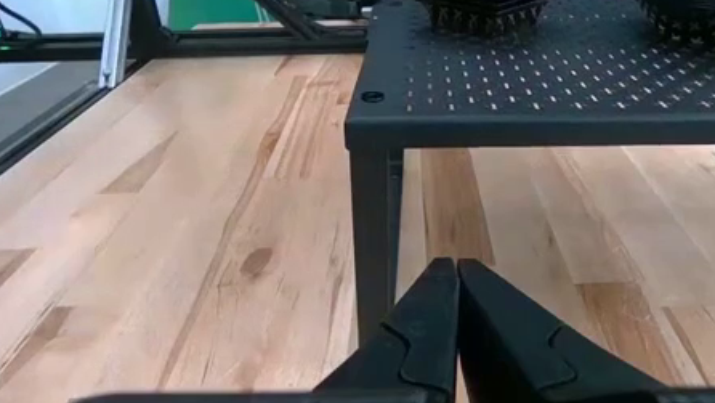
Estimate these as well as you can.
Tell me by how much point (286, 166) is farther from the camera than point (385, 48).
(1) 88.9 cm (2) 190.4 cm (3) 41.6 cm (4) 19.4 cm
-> 4
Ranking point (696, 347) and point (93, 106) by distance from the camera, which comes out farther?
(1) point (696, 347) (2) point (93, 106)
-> 2
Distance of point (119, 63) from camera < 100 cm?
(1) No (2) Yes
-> 2
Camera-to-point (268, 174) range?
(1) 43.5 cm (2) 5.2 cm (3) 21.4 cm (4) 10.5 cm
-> 1
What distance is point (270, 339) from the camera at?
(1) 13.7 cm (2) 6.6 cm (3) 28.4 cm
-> 3
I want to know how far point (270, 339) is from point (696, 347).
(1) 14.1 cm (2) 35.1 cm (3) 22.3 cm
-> 3
